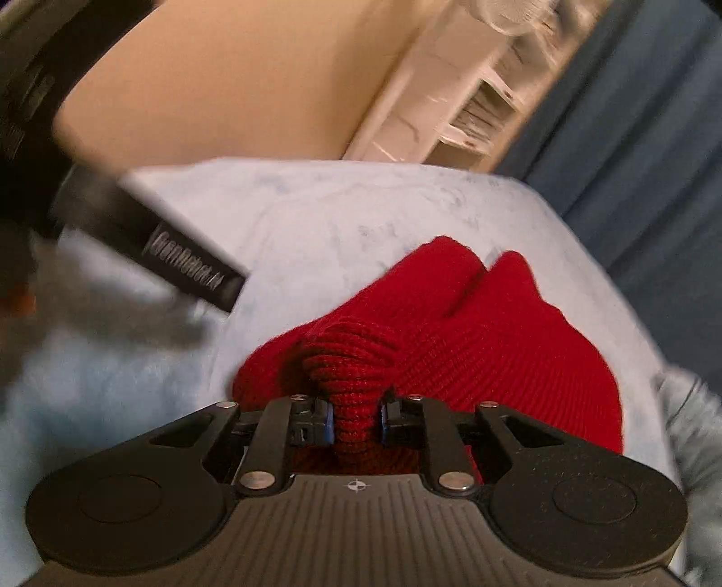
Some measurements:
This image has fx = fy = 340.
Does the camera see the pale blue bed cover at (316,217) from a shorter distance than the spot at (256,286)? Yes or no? No.
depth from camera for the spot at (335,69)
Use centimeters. 72.5 cm.
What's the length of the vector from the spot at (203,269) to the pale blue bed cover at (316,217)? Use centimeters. 19.3 cm.
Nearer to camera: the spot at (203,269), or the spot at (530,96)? The spot at (203,269).
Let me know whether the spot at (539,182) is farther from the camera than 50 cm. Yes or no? Yes.
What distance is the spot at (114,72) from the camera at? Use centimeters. 37.8 cm.
